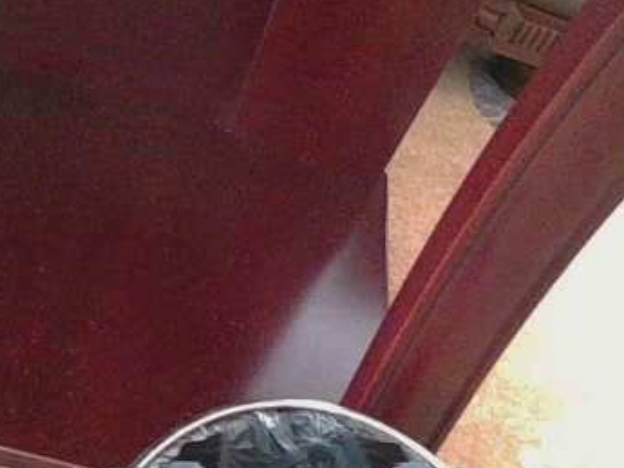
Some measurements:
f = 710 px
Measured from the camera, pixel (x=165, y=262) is 65 cm away.
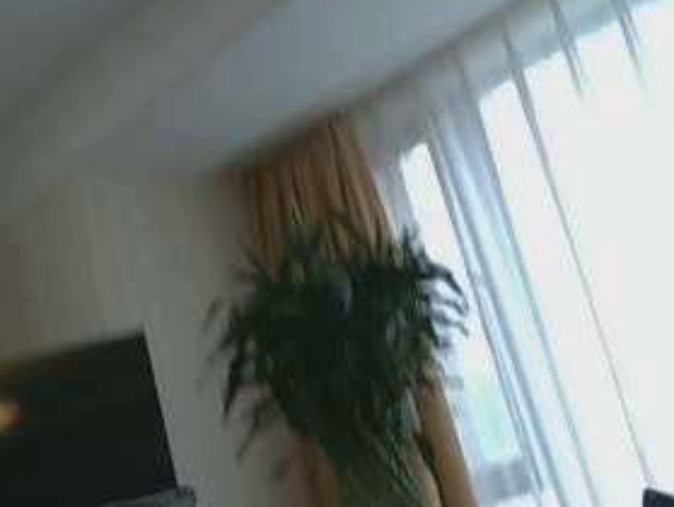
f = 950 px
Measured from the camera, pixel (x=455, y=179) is 314 cm away.
